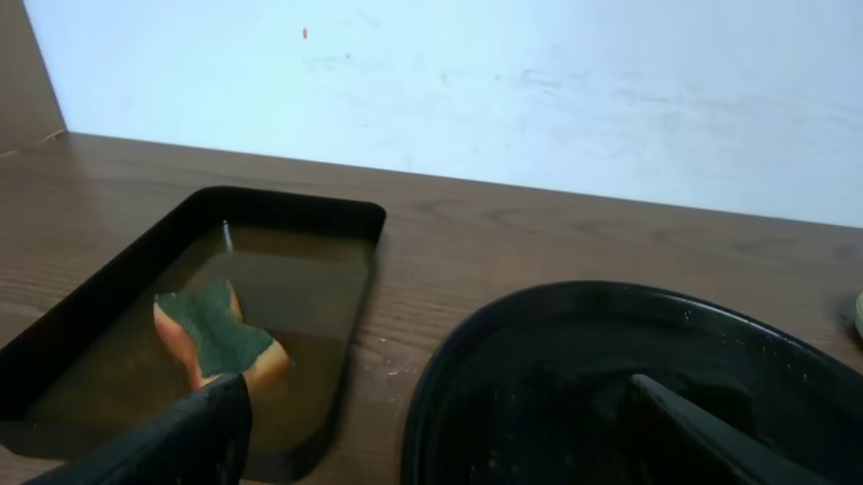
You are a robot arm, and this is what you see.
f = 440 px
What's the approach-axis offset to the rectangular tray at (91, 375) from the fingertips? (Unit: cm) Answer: 14.0 cm
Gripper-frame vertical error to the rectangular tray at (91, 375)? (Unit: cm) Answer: 12.5 cm down
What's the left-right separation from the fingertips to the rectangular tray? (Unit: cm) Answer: 21.9 cm to the left
